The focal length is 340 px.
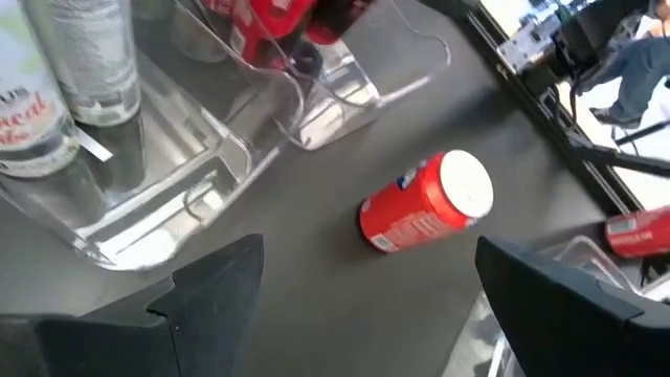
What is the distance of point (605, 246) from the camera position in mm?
550

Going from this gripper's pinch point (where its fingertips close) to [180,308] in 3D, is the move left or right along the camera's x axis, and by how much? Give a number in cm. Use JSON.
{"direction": "left", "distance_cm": 3.9}

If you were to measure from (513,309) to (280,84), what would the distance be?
33.1 centimetres

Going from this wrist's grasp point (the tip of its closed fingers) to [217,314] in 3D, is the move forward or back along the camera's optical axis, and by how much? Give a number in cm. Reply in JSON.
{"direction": "back", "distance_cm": 3.3}

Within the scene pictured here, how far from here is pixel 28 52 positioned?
16.2cm

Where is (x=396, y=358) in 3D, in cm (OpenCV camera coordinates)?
(5.6, 16.2, 32.6)

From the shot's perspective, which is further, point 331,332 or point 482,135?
point 482,135

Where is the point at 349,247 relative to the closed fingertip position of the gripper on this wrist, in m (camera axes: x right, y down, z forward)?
(0.001, 0.038, 0.235)

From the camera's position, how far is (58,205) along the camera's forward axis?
0.814ft

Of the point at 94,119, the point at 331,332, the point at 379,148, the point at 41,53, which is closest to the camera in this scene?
the point at 41,53

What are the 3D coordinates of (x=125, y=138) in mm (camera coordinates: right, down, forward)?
(-180, -45, 283)

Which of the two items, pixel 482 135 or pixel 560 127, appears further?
pixel 560 127

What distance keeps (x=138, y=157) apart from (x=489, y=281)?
0.287 m

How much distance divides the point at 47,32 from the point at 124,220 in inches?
5.39

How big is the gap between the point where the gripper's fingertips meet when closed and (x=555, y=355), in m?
0.055

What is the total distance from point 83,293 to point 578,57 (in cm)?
64.2

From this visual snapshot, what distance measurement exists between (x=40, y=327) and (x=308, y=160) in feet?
1.063

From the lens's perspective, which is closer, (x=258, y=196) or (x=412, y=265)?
(x=258, y=196)

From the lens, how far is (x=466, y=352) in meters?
0.363

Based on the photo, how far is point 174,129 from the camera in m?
0.305

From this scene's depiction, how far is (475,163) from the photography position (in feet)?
0.911

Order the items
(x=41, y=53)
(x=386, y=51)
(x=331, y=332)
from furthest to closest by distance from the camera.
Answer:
(x=386, y=51), (x=331, y=332), (x=41, y=53)

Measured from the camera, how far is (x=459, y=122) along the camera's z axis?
1.609ft

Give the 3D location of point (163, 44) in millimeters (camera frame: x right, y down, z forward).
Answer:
(-170, -143, 327)

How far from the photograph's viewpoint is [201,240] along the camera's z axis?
0.285 m

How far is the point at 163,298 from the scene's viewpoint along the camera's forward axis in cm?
6.4

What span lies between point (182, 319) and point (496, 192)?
0.484 m
